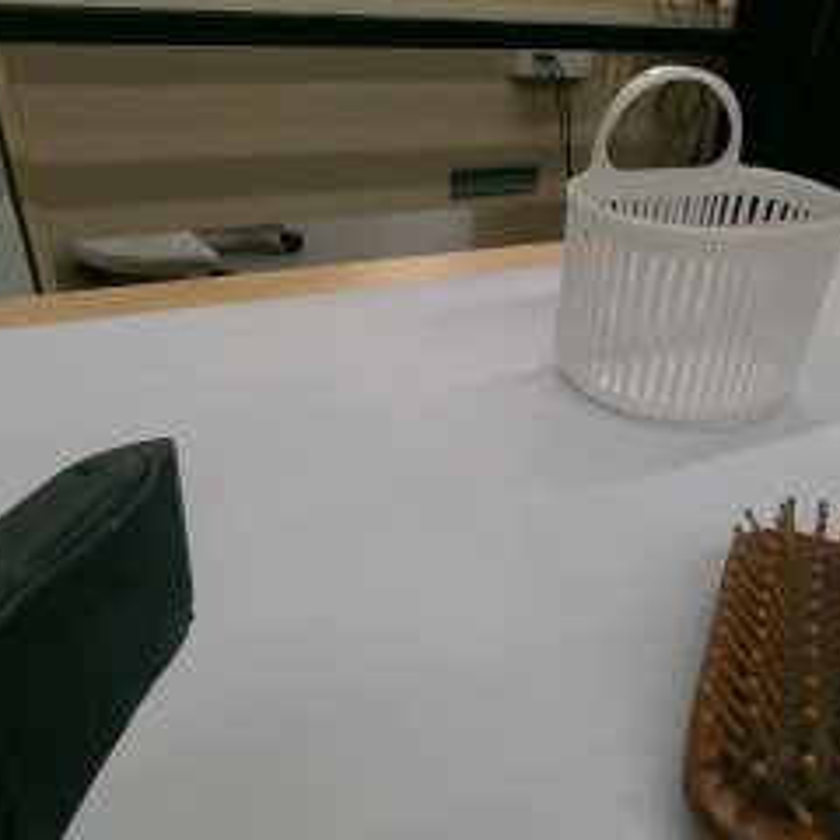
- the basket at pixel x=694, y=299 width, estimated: 11.9 cm.
